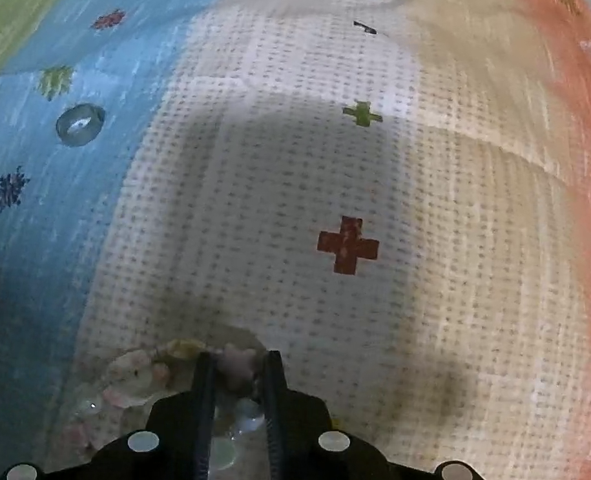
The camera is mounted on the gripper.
Of the point at [124, 52] and the point at [279, 438], the one with the larger depth is the point at [124, 52].
The point at [258, 226] has a depth from the camera of thirteen centimetres.
A straight line from the point at [124, 52] to the point at [486, 203] would be eighteen centimetres long.
